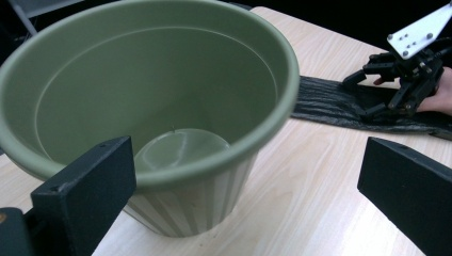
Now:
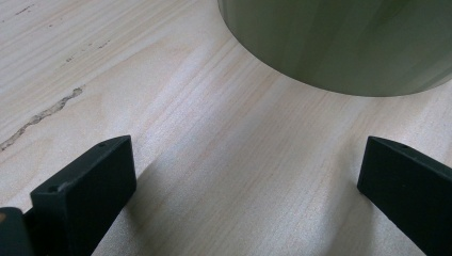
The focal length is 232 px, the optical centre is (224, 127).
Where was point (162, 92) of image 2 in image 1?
out of view
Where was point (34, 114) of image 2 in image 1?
out of view
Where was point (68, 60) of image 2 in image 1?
[200, 245]
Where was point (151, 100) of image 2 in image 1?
out of view
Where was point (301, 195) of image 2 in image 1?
out of view
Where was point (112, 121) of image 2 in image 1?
out of view
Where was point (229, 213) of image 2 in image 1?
out of view
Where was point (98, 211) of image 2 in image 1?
on the gripper
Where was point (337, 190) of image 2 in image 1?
out of view
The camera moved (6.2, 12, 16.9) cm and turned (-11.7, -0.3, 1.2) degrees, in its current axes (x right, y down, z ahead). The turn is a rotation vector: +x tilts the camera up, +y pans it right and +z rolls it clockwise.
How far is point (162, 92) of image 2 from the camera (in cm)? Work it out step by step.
In image 1: out of view, so can't triangulate
Depth ≈ 11.8 cm
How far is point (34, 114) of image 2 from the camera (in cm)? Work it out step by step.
In image 1: out of view, so can't triangulate
Depth ≈ 11.2 cm
